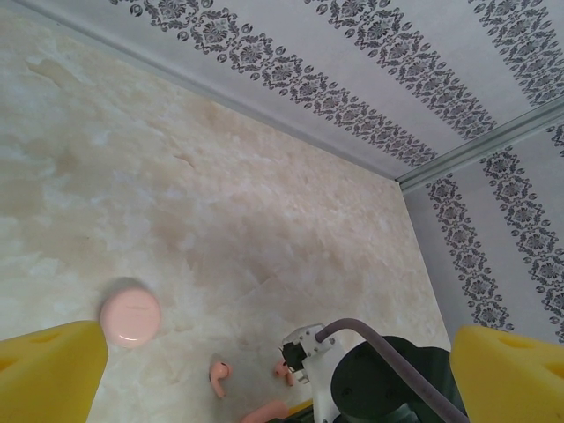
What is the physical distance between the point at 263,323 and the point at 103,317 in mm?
182

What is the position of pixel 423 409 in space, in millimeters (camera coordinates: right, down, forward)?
(72, 95, 167)

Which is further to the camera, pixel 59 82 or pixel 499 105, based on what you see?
pixel 499 105

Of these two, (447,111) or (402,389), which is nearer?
(402,389)

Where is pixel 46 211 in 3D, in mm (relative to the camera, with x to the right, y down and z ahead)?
(-194, -2, 289)

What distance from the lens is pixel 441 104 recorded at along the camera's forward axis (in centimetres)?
65.0

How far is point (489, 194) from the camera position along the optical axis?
76.8cm

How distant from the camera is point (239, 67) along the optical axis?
1.623 ft

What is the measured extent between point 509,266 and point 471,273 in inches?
3.04

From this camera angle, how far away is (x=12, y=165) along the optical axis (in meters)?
0.285

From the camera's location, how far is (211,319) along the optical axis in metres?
0.358

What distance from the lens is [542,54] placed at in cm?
56.7

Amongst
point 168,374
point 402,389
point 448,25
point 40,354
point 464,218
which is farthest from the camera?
point 464,218

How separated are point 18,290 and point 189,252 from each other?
0.505 ft

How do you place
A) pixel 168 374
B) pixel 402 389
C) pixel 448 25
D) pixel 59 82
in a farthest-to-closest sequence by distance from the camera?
pixel 448 25
pixel 59 82
pixel 168 374
pixel 402 389

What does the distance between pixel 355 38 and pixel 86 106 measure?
0.359m

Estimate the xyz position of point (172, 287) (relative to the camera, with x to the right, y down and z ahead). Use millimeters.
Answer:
(-102, 72, 341)

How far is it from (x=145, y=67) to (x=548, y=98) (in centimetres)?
74.7

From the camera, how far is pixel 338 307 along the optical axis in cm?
50.7

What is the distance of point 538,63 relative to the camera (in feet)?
1.915

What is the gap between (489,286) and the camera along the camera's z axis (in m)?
0.738

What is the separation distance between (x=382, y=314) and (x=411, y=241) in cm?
25.5

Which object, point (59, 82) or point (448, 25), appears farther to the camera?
point (448, 25)
